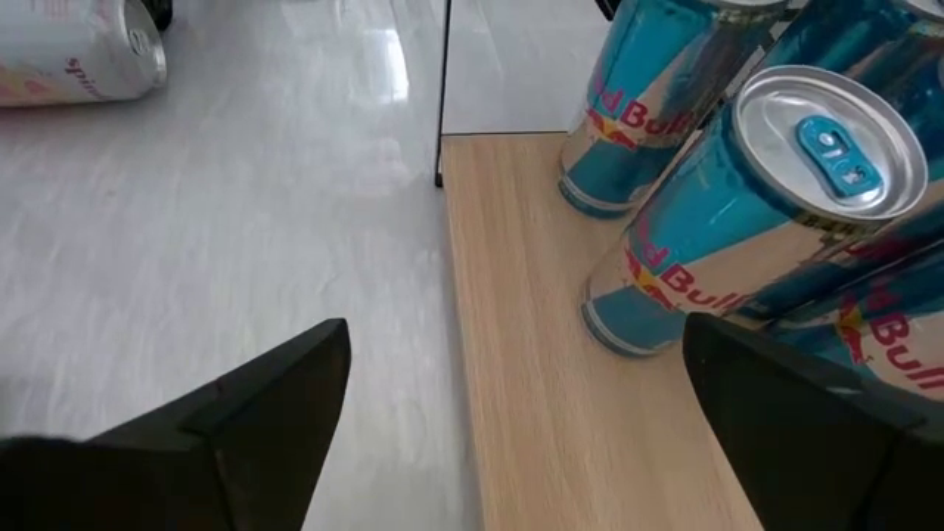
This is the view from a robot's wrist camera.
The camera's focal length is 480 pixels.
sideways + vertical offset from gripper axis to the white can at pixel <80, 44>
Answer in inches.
You'd move 9.3 in to the left and 3.1 in up.

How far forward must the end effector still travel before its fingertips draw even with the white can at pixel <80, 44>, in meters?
That'd be 0.203 m.

